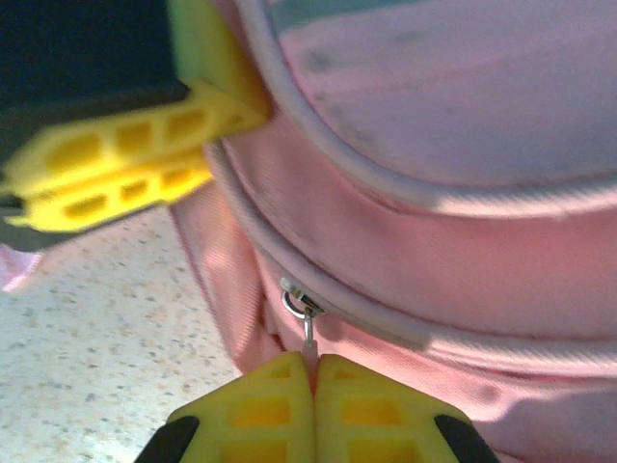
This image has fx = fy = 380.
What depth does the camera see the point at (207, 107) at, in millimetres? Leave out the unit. 77
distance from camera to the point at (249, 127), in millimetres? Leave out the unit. 95
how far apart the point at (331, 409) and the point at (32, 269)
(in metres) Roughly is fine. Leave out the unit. 0.19
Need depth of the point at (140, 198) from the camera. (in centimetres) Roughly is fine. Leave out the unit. 9
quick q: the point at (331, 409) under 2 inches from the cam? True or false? False.
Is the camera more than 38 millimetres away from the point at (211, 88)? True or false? True.
